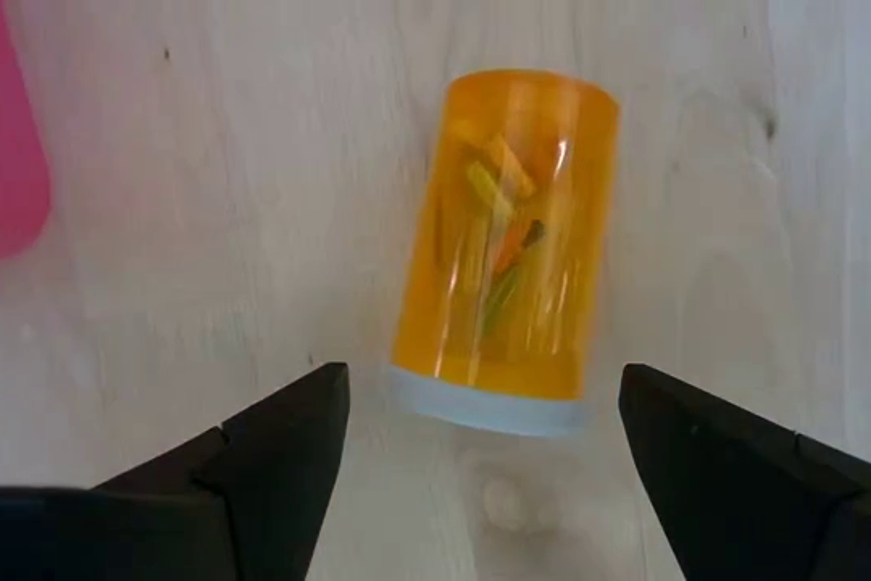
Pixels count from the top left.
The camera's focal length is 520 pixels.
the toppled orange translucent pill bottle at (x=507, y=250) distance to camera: 10.9 cm
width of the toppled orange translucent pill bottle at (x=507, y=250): 4.2 cm
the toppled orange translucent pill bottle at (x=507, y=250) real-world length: 7.5 cm
